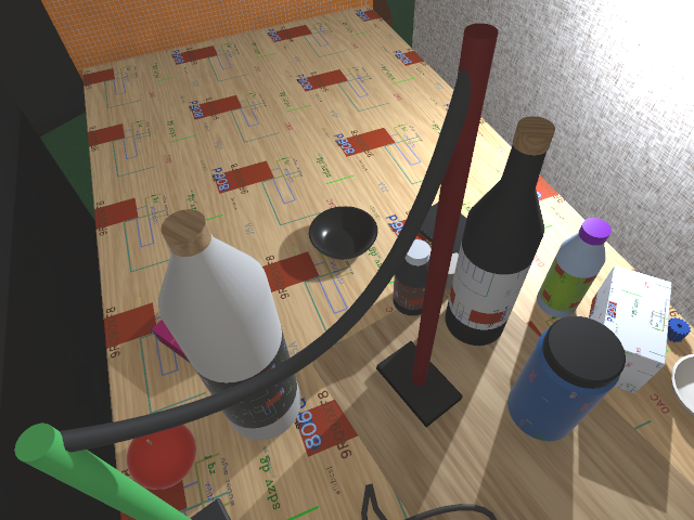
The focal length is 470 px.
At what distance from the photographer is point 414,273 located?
56.9cm

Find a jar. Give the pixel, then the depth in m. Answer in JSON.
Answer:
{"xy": [565, 377], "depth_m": 0.419}

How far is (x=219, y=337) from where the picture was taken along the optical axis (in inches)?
14.08

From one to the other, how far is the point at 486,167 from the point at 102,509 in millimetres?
901

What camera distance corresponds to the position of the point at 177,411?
290 millimetres

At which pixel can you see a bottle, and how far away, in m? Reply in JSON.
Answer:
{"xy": [412, 280], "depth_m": 0.572}

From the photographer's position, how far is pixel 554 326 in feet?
1.45

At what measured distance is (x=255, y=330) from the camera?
1.243 feet

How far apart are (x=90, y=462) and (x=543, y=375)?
0.37 meters

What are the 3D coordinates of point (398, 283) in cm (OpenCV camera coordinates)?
(6.4, 2.9, 59.3)

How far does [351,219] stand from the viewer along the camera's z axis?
0.73 m

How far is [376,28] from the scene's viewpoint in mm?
1138

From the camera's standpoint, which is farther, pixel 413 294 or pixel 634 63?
pixel 634 63

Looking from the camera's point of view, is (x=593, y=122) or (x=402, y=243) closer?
(x=402, y=243)

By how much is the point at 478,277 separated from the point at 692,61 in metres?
0.46

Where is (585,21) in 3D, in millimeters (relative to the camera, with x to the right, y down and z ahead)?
(395, -396, 786)

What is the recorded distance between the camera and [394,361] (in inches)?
22.63

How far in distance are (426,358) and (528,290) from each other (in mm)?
231

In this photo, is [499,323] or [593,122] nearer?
[499,323]
